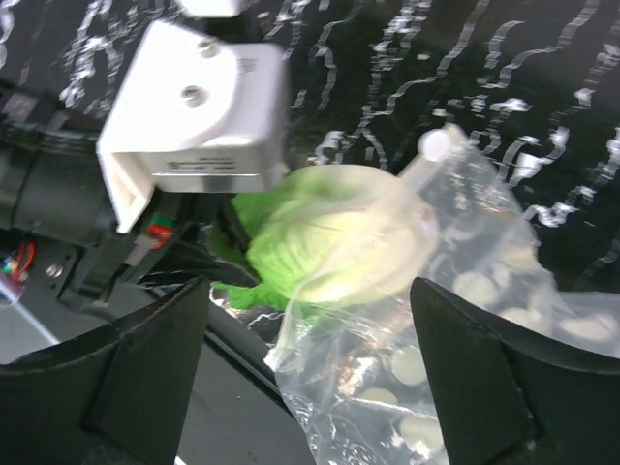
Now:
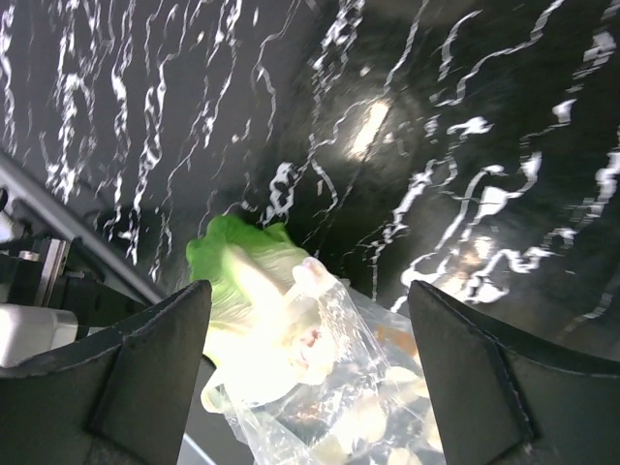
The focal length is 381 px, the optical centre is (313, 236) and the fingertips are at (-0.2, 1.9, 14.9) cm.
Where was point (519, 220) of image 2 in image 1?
[549, 181]
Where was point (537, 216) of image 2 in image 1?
[563, 177]
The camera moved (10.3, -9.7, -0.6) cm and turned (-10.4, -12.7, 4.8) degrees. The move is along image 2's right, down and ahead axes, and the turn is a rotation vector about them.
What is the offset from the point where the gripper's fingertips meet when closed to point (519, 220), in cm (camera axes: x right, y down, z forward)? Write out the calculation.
Match in image 1: (549, 181)
Lens distortion: small
Corrected for the turn = (549, 181) rotated by (10.4, 12.7, -4.8) degrees = (696, 59)
Shift in x = 696 - 519 = 177 px
Pixels from centre = 696 - 313 = 383 px
Depth = (focal length · move right - pixels from centre · move ahead) / shift = (381 · 10.3 - 383 · (-0.6)) / 177 = (3924.3 - (-229.8)) / 177 = 4154.1 / 177 = 23.5 cm
Right of the camera = (x - centre x) · depth / focal length = (519 - 313) · 23.5 / 381 = 12.7 cm
Down from the camera = (y - centre y) · depth / focal length = (220 - 236) · 23.5 / 381 = -1.0 cm
From the fingertips = (right, down, depth) - fingertips = (12.7, -1.0, 23.5) - (-0.2, 1.9, 14.9) = (12.9, -2.9, 8.6) cm
Would the fingertips close on that exact spot? no
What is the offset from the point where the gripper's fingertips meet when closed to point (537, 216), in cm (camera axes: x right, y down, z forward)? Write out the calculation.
Match in image 1: (563, 177)
Lens distortion: small
Corrected for the turn = (563, 177) rotated by (10.4, 12.7, -4.8) degrees = (717, 51)
Shift in x = 717 - 537 = 180 px
Pixels from centre = 717 - 313 = 404 px
Depth = (focal length · move right - pixels from centre · move ahead) / shift = (381 · 10.3 - 404 · (-0.6)) / 180 = (3924.3 - (-242.4)) / 180 = 4166.7 / 180 = 23.1 cm
Right of the camera = (x - centre x) · depth / focal length = (537 - 313) · 23.1 / 381 = 13.6 cm
Down from the camera = (y - centre y) · depth / focal length = (216 - 236) · 23.1 / 381 = -1.2 cm
From the fingertips = (right, down, depth) - fingertips = (13.6, -1.2, 23.1) - (-0.2, 1.9, 14.9) = (13.8, -3.1, 8.2) cm
Would the fingertips close on that exact spot? no
